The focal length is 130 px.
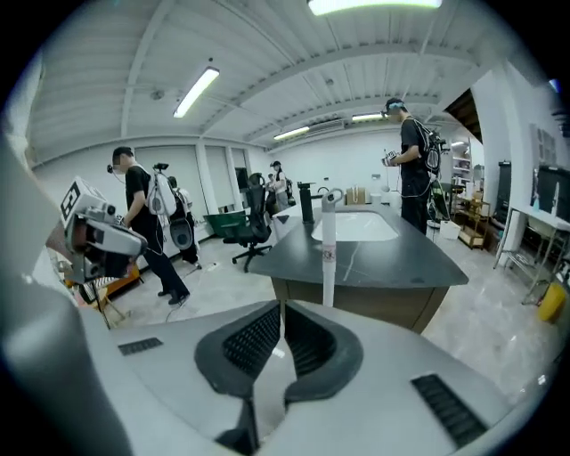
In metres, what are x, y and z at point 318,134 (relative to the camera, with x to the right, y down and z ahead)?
(1.050, -3.087, 3.646)

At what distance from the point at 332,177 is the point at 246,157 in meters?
3.00

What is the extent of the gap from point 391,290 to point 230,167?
444.3cm

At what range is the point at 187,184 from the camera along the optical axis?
2.80 metres

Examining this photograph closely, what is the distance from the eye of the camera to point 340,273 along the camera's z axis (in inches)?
9.84

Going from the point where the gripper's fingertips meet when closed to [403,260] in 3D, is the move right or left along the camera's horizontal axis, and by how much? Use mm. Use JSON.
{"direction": "right", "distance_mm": 269}

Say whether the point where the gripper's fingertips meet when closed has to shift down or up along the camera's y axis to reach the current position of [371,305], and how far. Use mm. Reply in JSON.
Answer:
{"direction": "down", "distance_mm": 123}

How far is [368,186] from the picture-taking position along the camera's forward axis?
3785 mm

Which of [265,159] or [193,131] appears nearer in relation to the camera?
[193,131]

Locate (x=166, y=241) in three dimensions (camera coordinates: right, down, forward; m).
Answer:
(-2.311, 0.178, 2.115)

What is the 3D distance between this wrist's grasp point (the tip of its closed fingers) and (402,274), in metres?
0.25

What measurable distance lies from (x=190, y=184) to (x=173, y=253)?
1.74 m

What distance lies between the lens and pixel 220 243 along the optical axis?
283.3 cm

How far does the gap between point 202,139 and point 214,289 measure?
362.6cm

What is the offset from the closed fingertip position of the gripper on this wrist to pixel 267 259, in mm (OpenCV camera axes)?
(-39, 19, 244)

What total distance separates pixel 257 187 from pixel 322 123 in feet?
11.20

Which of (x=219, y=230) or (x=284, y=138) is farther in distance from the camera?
(x=284, y=138)

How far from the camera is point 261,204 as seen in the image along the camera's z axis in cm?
164.2

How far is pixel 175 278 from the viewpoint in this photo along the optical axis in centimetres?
117.0

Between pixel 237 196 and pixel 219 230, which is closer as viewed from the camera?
pixel 219 230

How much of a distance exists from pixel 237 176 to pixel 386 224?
445.0 cm

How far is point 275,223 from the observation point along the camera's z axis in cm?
185.0

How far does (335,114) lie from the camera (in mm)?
2818

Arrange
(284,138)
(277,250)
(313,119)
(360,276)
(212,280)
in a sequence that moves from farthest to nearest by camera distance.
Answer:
(284,138) → (313,119) → (212,280) → (277,250) → (360,276)

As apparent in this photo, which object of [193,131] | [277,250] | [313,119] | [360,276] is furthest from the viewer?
[313,119]

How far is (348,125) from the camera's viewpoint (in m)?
3.25

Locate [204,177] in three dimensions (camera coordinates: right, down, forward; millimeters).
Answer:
(-2063, -1407, 3008)
